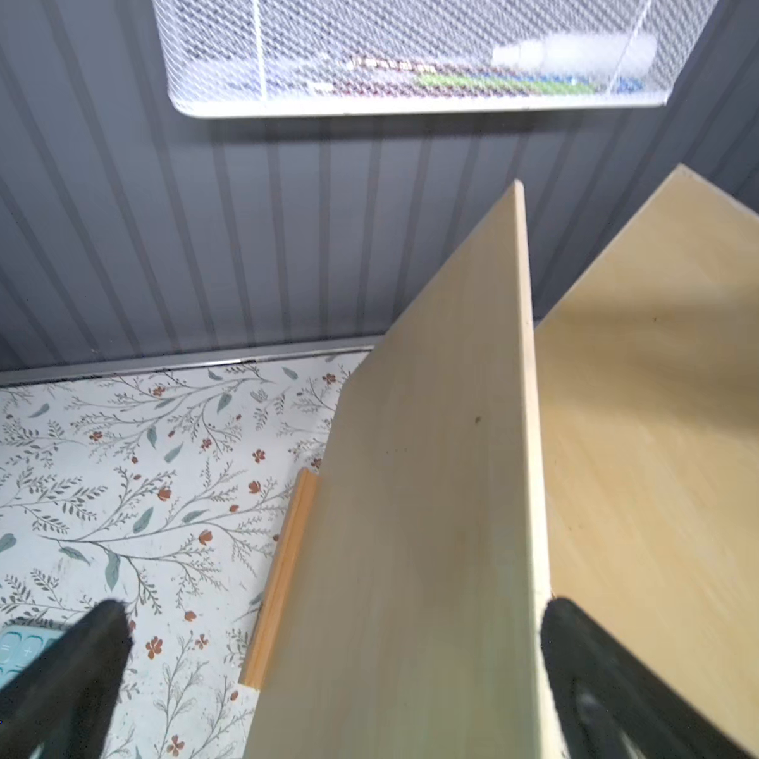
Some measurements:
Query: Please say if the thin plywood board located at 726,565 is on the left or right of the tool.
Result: right
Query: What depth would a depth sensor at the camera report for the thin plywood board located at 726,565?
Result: 0.280m
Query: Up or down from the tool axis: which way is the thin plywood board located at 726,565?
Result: down
